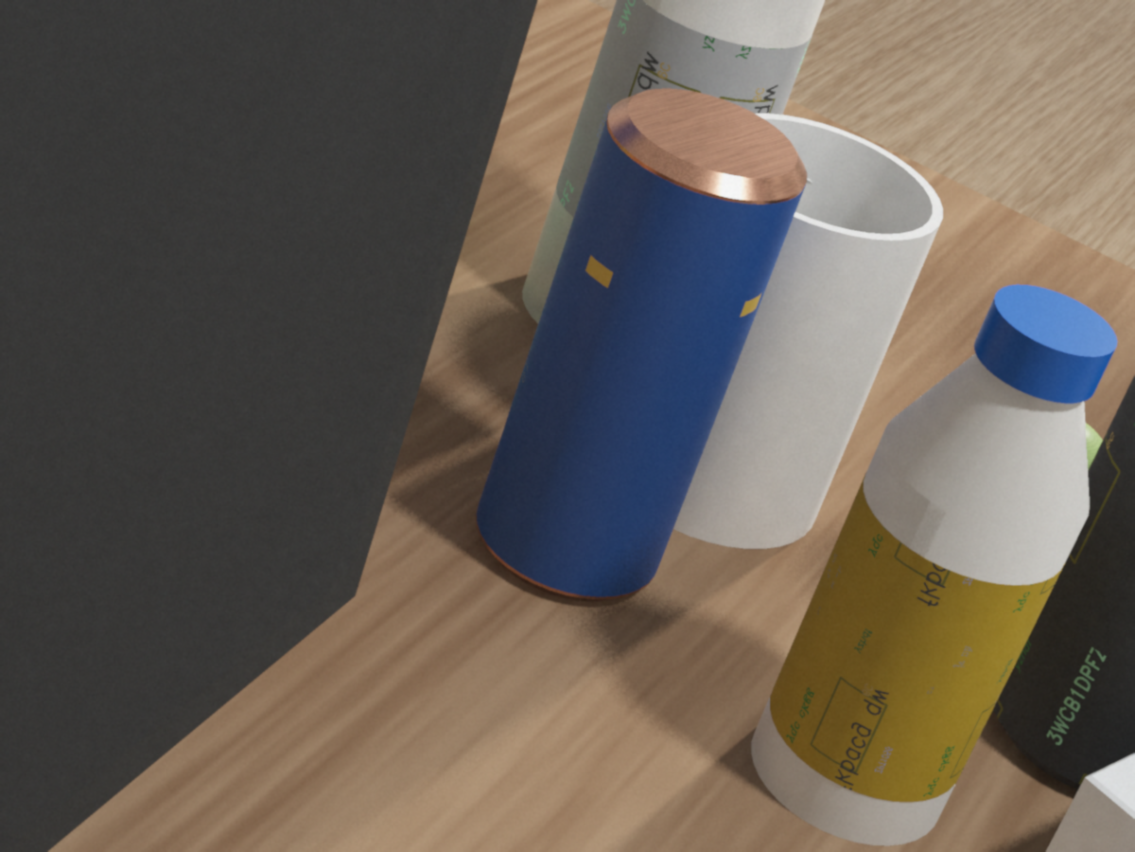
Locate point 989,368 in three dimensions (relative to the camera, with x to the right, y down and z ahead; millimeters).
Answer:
(97, -13, 562)

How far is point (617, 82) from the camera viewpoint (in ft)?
2.434

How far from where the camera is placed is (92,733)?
15.77 inches

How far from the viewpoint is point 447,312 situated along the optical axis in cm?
77.6

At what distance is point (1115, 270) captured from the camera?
0.954m

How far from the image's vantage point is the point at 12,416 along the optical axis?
32.3cm

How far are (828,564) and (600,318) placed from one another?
8.5 centimetres

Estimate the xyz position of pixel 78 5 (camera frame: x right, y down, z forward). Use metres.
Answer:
(-0.058, -0.050, 0.288)

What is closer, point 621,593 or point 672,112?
point 672,112

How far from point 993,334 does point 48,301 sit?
0.965 ft

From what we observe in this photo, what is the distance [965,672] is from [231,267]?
0.280 m

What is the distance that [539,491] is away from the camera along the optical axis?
0.648m

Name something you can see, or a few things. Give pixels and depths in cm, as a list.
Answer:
- bottle (937, 577): 57.3 cm

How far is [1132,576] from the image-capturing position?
0.623m

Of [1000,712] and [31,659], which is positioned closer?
[31,659]

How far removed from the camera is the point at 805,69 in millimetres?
3452

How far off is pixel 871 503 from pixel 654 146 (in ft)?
0.335
